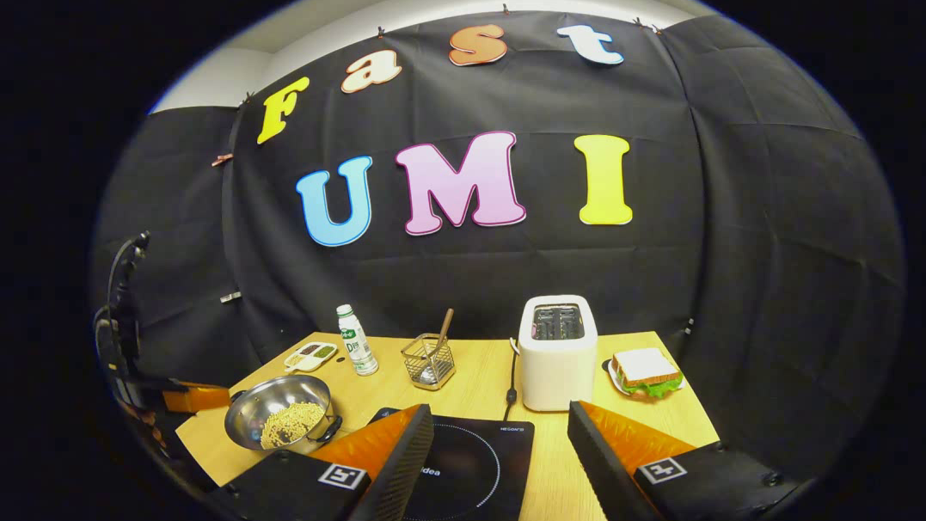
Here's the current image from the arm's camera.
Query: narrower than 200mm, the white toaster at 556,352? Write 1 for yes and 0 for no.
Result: 1
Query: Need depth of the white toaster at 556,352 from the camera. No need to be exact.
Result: 14in
